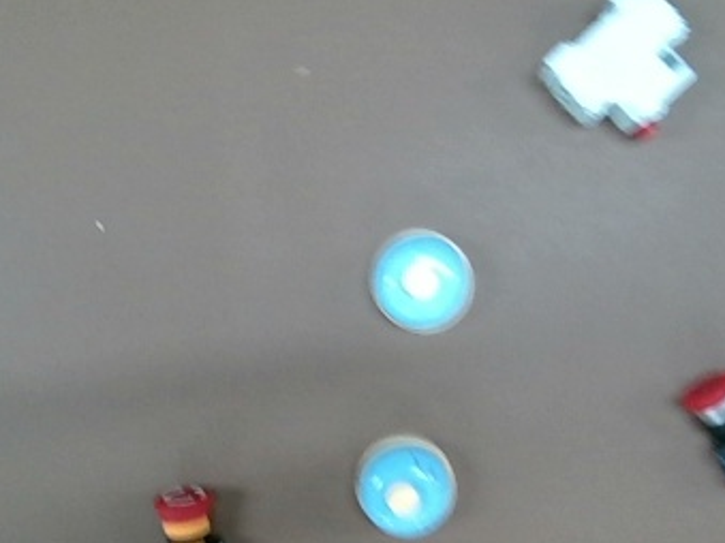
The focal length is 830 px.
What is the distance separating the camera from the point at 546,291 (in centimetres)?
53.4

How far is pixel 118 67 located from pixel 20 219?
0.392 ft

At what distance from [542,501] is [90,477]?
0.305m

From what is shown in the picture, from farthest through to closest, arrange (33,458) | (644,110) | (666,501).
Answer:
(33,458)
(666,501)
(644,110)

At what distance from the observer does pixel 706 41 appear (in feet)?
1.719

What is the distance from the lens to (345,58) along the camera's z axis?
21.40 inches

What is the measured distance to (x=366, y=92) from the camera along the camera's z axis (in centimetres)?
54.2

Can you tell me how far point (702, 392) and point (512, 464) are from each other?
130 mm

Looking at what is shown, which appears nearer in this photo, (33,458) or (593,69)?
(593,69)

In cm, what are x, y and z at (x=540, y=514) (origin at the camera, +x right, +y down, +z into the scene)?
(11.8, 16.2, 53.4)

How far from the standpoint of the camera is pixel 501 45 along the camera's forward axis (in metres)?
0.535

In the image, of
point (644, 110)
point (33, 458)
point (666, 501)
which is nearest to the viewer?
point (644, 110)

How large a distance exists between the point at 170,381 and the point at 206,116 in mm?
176

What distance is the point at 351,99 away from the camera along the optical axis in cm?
54.3

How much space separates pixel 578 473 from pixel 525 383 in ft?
0.229

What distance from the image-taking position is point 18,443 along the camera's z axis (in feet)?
1.846

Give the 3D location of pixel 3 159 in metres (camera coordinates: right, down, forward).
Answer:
(-0.236, -0.073, 0.562)

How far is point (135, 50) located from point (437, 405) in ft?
0.993

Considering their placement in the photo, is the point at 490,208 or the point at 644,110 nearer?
the point at 644,110

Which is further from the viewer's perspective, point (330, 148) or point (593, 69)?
point (330, 148)

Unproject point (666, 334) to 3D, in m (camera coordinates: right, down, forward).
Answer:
(0.197, 0.041, 0.527)

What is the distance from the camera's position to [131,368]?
0.556m

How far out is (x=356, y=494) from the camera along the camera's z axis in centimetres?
54.4
